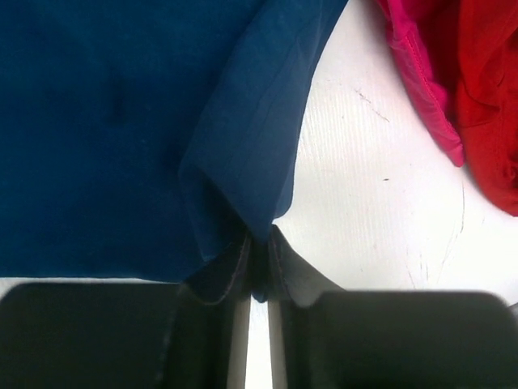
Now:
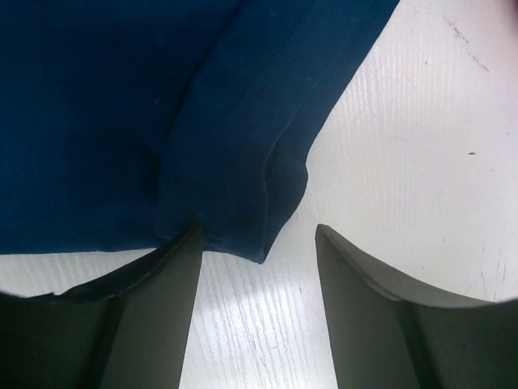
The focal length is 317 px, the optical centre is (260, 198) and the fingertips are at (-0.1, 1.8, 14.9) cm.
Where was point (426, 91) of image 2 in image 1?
[345, 136]
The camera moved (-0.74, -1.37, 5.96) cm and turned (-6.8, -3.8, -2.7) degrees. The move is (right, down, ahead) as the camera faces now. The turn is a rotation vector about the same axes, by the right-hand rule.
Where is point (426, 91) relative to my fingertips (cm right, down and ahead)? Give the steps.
Same point in image 1: (345, 136)
Lens distortion: small
Without the rotation = (345, 136) rotated by (6.8, 3.8, 2.7) degrees = (375, 99)
Shift in x = 375 - 426 = -51 px
Pixels from centre = 375 - 260 = 115 px
Depth = (focal length * move right - pixels from centre * move ahead) / shift = (317 * (-0.74) - 115 * 5.96) / (-51) = (-234.58 - 685.4) / (-51) = -919.98 / (-51) = 18.0 cm
Right of the camera ≈ 9.6 cm
Down from the camera ≈ -6.2 cm
Offset = (right, down, depth) - fingertips = (9.6, -6.2, 18.0) - (-0.1, 1.8, 14.9) = (9.7, -8.0, 3.1) cm
Between the fingers? no
